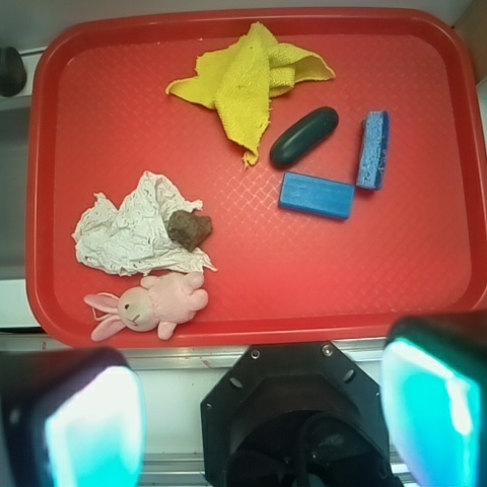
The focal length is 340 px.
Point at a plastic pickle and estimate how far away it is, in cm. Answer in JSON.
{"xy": [304, 136], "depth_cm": 28.5}
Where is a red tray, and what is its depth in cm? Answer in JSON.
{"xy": [413, 254], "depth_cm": 29.5}
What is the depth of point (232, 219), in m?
0.295
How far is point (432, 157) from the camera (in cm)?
30.1
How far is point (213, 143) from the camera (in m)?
0.299
